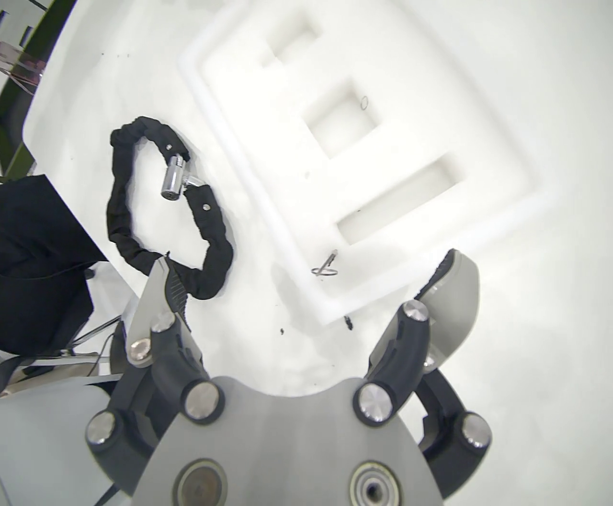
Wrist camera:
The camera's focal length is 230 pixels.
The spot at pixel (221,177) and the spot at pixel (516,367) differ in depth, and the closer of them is the spot at pixel (516,367).
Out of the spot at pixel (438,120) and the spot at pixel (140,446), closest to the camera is the spot at pixel (140,446).
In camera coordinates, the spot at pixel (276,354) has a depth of 26.4 centimeters.
